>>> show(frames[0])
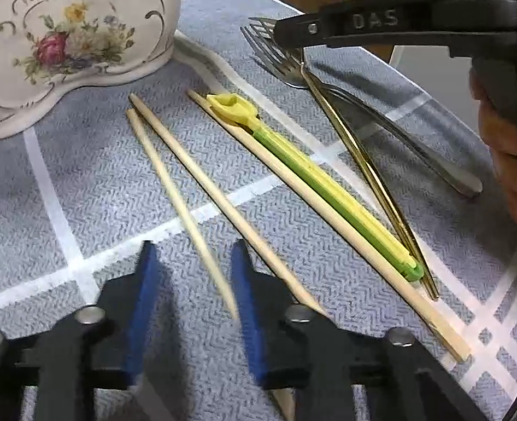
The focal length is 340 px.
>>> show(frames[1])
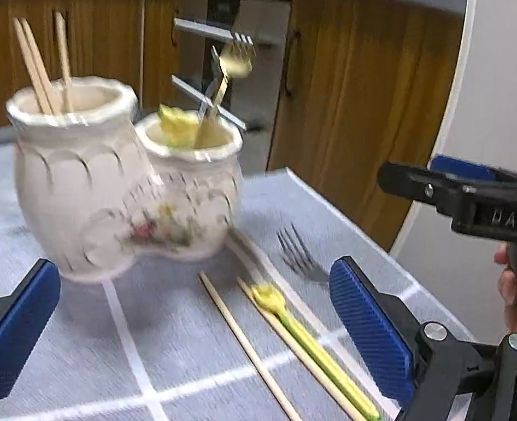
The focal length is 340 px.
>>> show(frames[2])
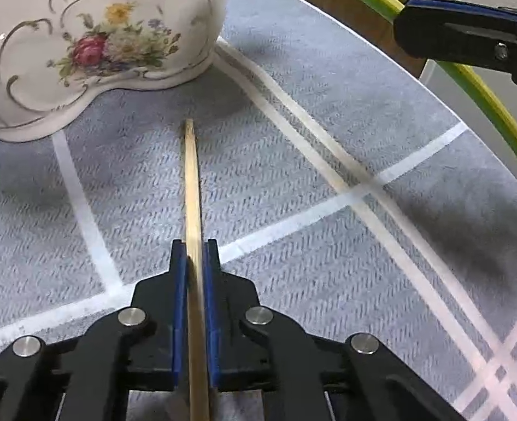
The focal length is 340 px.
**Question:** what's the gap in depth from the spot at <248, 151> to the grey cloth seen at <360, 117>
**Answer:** 2.5 cm

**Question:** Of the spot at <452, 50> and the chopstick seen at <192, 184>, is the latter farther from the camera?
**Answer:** Yep

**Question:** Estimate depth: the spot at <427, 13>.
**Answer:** 8.9 cm

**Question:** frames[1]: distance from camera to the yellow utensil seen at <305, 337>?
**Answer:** 22.3 cm

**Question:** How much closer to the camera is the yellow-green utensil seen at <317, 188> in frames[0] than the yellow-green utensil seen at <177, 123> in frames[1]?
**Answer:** 4.2 cm

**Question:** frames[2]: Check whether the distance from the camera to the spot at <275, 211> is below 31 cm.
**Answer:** Yep

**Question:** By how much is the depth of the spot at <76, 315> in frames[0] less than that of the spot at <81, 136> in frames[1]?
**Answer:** 9.0 cm

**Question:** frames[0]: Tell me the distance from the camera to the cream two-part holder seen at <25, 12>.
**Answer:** 11.0 cm

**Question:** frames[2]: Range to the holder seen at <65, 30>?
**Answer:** 11.3 cm

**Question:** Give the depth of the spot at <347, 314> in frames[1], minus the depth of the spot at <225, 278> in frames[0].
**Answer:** -2.4 cm

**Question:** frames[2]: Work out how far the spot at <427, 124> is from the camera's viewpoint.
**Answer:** 20.1 cm

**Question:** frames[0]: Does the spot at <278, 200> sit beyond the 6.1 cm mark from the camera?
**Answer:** Yep

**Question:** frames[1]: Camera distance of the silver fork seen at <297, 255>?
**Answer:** 30.1 cm

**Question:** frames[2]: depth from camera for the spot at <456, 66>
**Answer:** 10.0 cm

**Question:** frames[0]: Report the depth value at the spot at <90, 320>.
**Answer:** 7.2 cm

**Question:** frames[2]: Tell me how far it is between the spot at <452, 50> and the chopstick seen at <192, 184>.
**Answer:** 12.1 cm

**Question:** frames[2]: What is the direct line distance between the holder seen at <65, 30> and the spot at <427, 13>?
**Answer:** 14.6 cm

